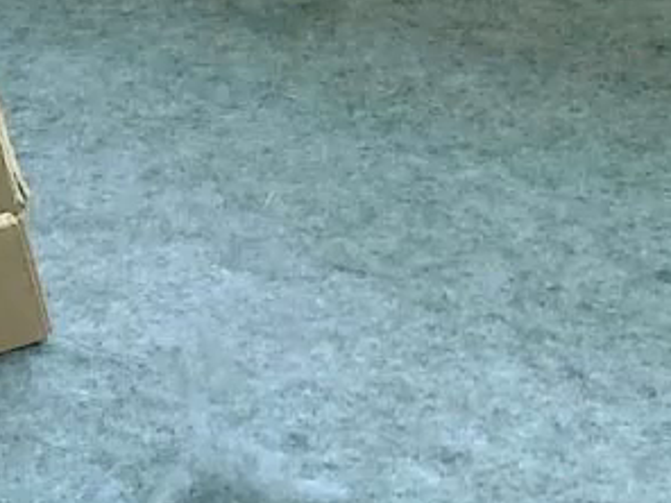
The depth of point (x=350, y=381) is 25 centimetres.
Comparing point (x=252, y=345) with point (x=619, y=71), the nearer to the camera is point (x=252, y=345).
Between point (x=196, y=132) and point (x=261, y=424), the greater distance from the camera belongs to point (x=196, y=132).
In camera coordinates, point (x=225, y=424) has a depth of 24 centimetres.
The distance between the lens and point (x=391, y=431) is 24 centimetres.
